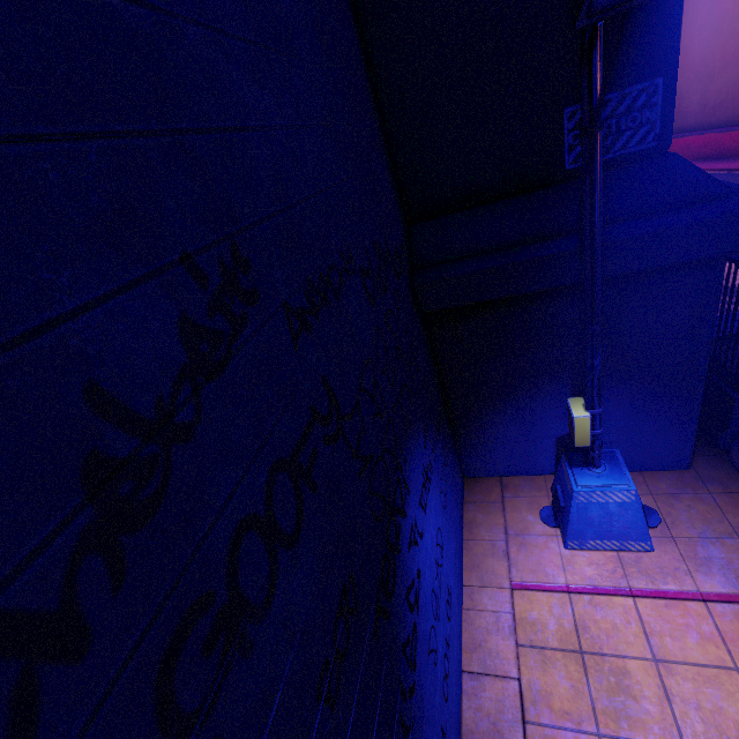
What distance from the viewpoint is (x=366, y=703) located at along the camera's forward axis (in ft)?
6.75

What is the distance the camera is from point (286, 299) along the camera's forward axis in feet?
6.08

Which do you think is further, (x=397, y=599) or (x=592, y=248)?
(x=592, y=248)

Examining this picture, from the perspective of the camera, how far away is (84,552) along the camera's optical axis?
86cm

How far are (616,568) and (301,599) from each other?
5010 mm

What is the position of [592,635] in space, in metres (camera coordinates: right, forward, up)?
(2.61, 4.32, -3.11)

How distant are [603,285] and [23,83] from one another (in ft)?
16.8

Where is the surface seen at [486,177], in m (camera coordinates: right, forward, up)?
(1.42, 4.49, 2.34)

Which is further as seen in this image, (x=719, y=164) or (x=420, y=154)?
(x=719, y=164)

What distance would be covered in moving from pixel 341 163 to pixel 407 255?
6.55 ft

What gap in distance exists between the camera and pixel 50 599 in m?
0.79

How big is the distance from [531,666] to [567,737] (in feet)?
2.03

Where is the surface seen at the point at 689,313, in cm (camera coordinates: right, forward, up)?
(384, 443, 67)

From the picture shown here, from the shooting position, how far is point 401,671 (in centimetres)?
261

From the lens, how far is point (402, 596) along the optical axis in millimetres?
2840

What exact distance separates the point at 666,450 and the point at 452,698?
455cm

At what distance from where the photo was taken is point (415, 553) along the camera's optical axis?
10.8 feet

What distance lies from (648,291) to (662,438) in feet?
7.93

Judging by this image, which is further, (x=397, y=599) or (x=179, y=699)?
(x=397, y=599)

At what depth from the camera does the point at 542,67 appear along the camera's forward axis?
3844mm

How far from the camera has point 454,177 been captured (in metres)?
4.56

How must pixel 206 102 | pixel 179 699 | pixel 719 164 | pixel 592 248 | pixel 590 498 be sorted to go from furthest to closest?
pixel 719 164 > pixel 590 498 > pixel 592 248 > pixel 206 102 > pixel 179 699

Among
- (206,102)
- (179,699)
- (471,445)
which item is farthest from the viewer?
(471,445)
